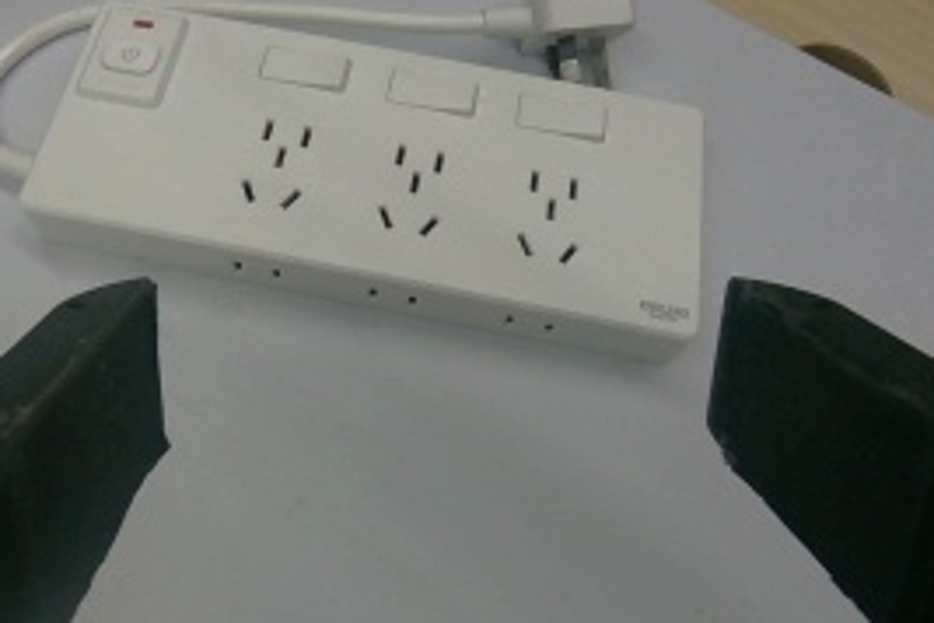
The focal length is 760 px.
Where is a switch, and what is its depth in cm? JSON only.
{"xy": [320, 71], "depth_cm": 25.7}
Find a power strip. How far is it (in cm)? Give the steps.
Pixel: (355, 173)
Edge pixels: (59, 114), (697, 239)
Size in pixels = sqrt((697 - 59)**2 + (239 - 114)**2) = 650 px
True size ~ 20.9 cm
Depth = focal length * true size / size in pixels = 760 * 20.9 / 650 = 24.4 cm
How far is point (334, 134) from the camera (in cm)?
24.8
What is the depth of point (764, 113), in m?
0.287
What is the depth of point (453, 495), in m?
0.229
